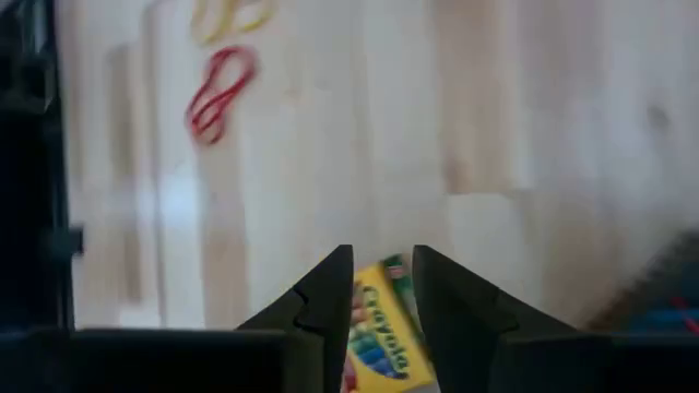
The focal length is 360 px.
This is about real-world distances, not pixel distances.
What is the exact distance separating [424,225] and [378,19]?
0.13 metres

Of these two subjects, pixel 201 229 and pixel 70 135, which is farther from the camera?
pixel 70 135

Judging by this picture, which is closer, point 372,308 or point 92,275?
point 372,308

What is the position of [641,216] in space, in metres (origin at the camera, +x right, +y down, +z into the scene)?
(0.142, 0.009, 0.171)

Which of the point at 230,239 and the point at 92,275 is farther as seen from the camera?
the point at 92,275

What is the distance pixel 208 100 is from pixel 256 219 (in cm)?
9.6

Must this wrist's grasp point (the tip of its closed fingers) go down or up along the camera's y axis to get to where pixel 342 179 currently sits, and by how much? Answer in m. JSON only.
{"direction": "up", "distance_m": 0.031}

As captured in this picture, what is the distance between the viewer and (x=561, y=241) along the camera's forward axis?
182mm

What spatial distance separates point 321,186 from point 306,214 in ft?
0.07

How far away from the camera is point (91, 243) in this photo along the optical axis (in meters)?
0.30

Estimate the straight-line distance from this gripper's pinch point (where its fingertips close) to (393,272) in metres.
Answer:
0.10

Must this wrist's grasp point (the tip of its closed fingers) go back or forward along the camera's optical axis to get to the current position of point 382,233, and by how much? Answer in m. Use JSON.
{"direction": "forward", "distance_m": 0.105}

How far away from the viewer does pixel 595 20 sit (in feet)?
0.58

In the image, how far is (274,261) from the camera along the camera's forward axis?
0.24 meters

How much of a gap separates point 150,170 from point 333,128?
0.515ft

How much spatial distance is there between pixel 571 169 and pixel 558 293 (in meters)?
0.06

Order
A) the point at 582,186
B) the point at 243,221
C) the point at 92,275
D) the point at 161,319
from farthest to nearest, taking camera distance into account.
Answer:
the point at 92,275, the point at 161,319, the point at 243,221, the point at 582,186

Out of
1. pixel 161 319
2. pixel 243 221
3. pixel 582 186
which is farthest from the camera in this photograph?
pixel 161 319

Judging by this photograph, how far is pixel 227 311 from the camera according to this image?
0.25 metres

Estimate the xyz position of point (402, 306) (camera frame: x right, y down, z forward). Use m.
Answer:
(0.030, 0.062, 0.203)

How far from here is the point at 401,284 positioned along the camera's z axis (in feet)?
0.68

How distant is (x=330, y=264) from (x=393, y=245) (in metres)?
0.13

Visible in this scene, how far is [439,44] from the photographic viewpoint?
204 mm

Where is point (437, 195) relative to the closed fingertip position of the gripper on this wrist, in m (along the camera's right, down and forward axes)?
(0.040, -0.020, 0.094)

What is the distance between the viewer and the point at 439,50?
0.669 ft

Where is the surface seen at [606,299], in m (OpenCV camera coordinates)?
(0.128, 0.050, 0.175)

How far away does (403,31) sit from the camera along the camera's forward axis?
21.1 cm
